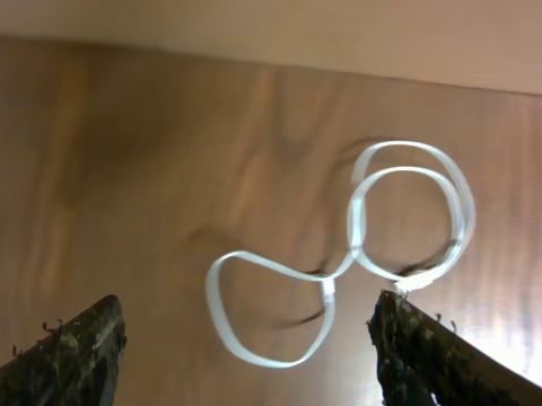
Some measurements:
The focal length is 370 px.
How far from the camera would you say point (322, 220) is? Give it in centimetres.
Its depth is about 34.1 cm.
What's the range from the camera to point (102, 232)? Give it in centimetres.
About 35.5 cm from the camera.
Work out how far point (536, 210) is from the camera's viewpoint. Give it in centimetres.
That's 33.0 cm.
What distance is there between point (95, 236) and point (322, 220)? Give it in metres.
~0.224 m
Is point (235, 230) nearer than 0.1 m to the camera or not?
No
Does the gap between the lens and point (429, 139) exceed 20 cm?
Yes
